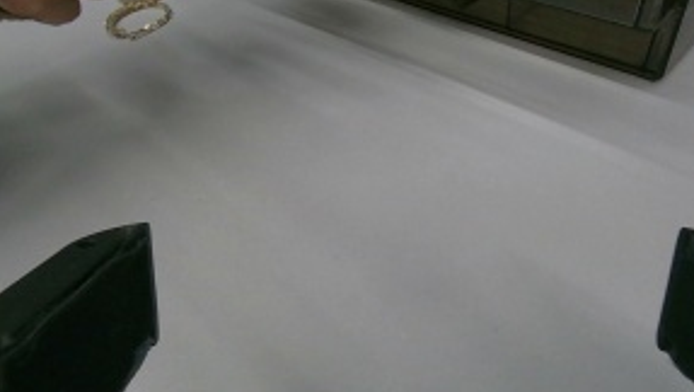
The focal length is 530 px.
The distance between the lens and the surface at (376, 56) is 11.1in.
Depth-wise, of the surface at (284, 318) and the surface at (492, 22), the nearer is the surface at (284, 318).
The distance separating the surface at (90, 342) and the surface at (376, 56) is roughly 9.3in.
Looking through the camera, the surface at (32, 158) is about 10.6in away.
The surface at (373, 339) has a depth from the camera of 6.8in.
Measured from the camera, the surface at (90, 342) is 2.9in away.
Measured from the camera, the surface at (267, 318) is 7.3in away.
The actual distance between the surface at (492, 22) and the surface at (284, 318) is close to 7.8in.
